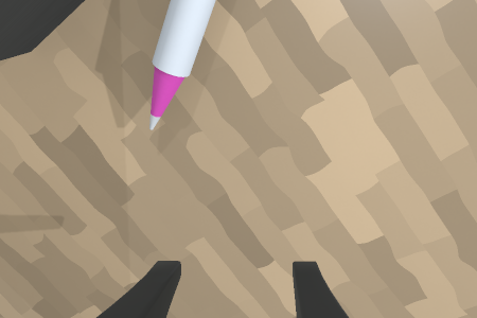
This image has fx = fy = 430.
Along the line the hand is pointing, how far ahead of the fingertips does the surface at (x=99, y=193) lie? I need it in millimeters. 62 mm
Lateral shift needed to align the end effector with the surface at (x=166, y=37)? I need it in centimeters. 2.4 cm left
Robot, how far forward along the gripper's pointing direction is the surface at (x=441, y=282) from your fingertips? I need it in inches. 1.8 in
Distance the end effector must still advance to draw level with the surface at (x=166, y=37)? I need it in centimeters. 2.7 cm
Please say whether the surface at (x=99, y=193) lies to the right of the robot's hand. no
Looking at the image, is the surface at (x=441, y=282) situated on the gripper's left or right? right
